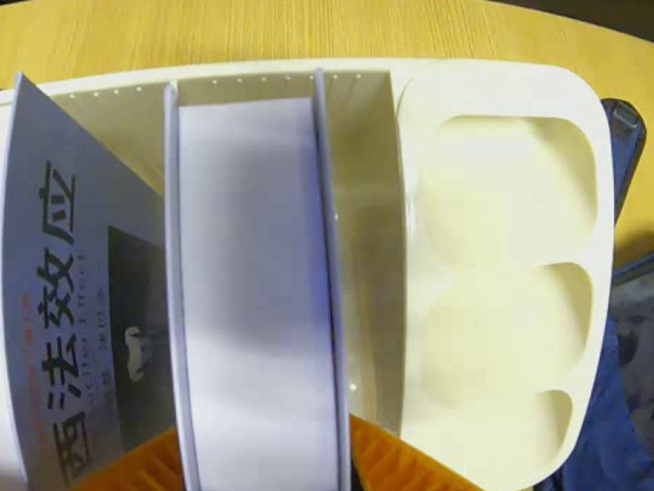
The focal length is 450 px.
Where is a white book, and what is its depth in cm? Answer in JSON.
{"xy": [252, 238], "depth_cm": 10.1}
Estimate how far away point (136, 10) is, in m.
0.365
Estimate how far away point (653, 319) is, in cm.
28.1
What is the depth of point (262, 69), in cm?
14.6
